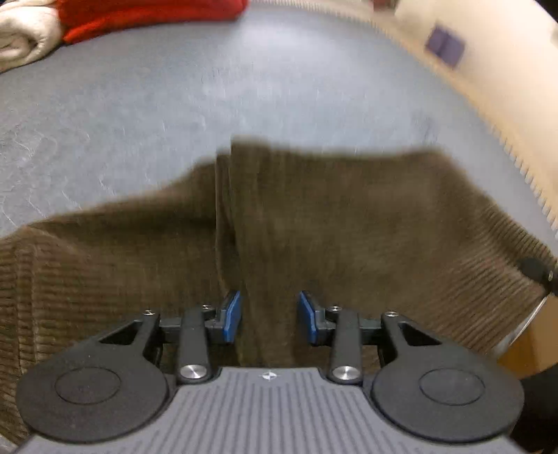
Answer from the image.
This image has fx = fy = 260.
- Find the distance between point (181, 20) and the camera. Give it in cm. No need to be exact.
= 51
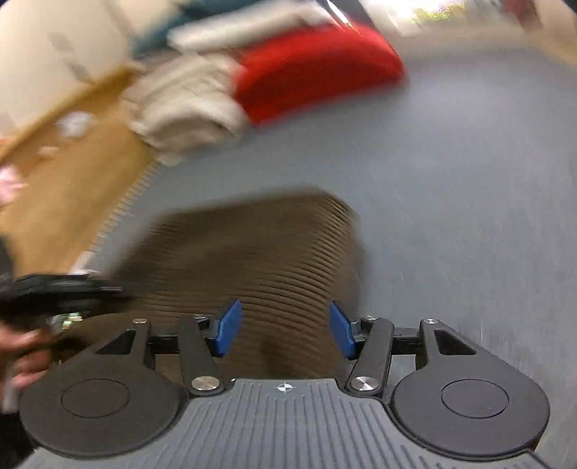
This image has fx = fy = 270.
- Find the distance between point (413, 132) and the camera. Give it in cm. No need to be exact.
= 51
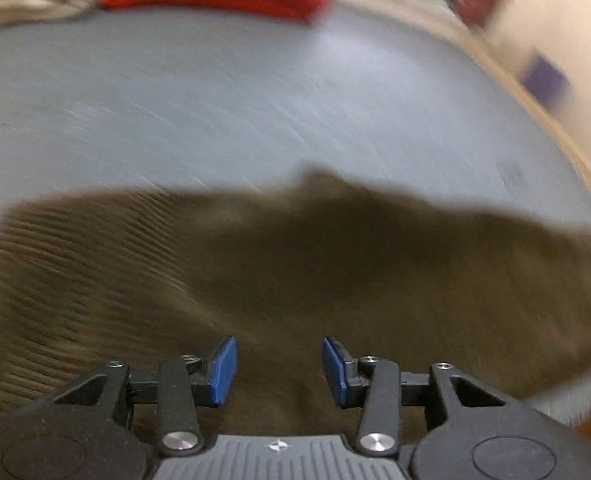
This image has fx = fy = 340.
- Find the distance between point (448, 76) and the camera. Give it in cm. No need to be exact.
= 80
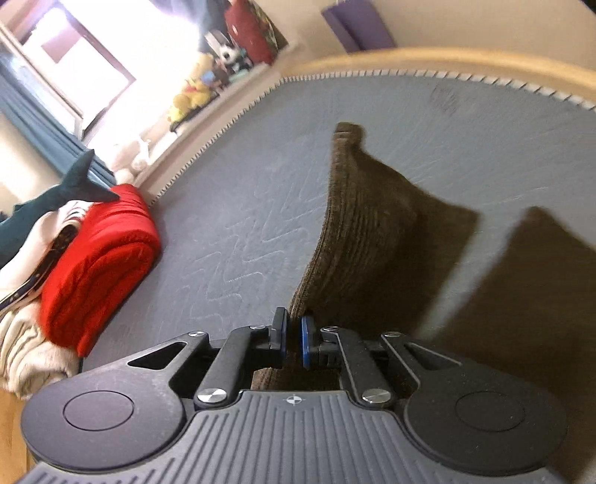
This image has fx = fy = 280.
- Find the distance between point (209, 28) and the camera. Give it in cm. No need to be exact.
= 111
